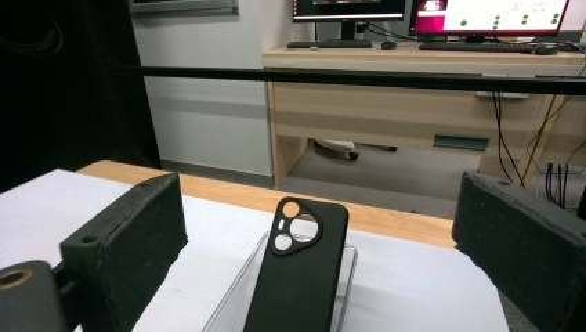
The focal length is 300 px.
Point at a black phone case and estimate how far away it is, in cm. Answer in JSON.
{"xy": [293, 298], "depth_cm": 27.4}
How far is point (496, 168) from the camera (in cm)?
130.1
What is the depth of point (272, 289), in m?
0.282
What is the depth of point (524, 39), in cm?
135.6
